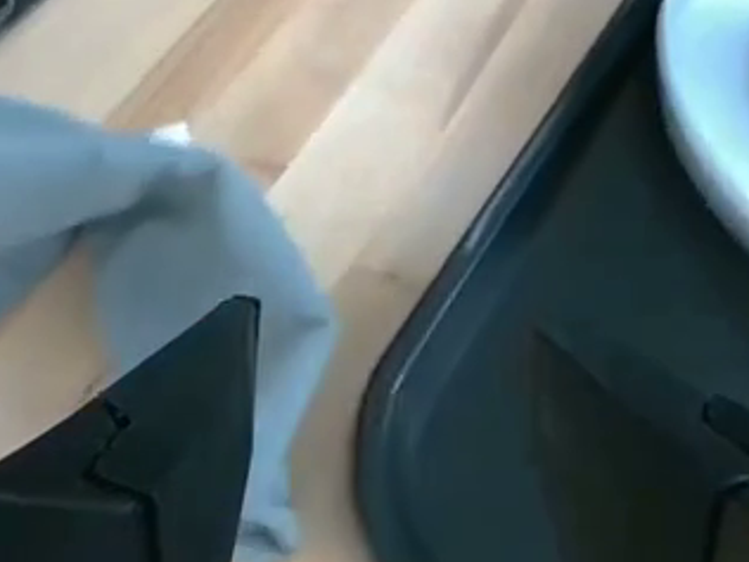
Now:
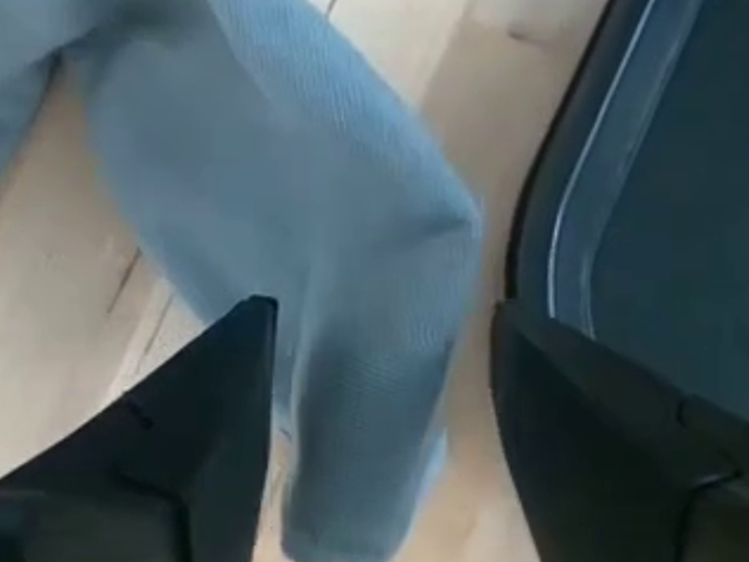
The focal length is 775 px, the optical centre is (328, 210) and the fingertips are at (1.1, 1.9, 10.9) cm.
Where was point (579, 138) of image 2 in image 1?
[416, 340]
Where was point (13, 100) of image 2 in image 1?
[43, 251]
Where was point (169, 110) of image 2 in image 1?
[160, 269]
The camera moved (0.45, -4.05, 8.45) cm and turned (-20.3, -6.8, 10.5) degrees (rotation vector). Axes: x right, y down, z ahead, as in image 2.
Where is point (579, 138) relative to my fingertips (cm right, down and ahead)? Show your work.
Match in image 1: (416, 340)
Lens distortion: small
Corrected for the turn = (416, 340) rotated by (20.3, 6.8, -10.5) degrees = (510, 36)
Shift in y = 36 - 138 = -102 px
Pixels from centre = 36 - 210 = -174 px
Depth = (focal length · move down - pixels from centre · move ahead) / shift = (775 · (-4.05) - (-174) · 8.45) / (-102) = (-3138.75 - (-1470.3)) / (-102) = -1668.45 / (-102) = 16.4 cm
Right of the camera = (x - centre x) · depth / focal length = (579 - 328) · 16.4 / 775 = 5.3 cm
Down from the camera = (y - centre y) · depth / focal length = (138 - 210) · 16.4 / 775 = -1.5 cm
Offset = (right, down, depth) - fingertips = (5.3, -1.5, 16.4) - (1.1, 1.9, 10.9) = (4.2, -3.4, 5.5) cm
Between the fingers? no
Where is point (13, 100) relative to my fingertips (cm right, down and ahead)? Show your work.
Match in image 1: (43, 251)
Lens distortion: small
Corrected for the turn = (43, 251) rotated by (20.3, 6.8, -10.5) degrees = (123, 18)
Shift in x = 123 - 13 = 110 px
Pixels from centre = 123 - 328 = -205 px
Depth = (focal length · move right - pixels from centre · move ahead) / shift = (775 · 0.45 - (-205) · 8.45) / 110 = (348.75 - (-1732.25)) / 110 = 2081 / 110 = 18.9 cm
Right of the camera = (x - centre x) · depth / focal length = (13 - 328) · 18.9 / 775 = -7.7 cm
Down from the camera = (y - centre y) · depth / focal length = (100 - 210) · 18.9 / 775 = -2.7 cm
Offset = (right, down, depth) - fingertips = (-7.7, -2.7, 18.9) - (1.1, 1.9, 10.9) = (-8.8, -4.6, 8.0) cm
Between the fingers? no
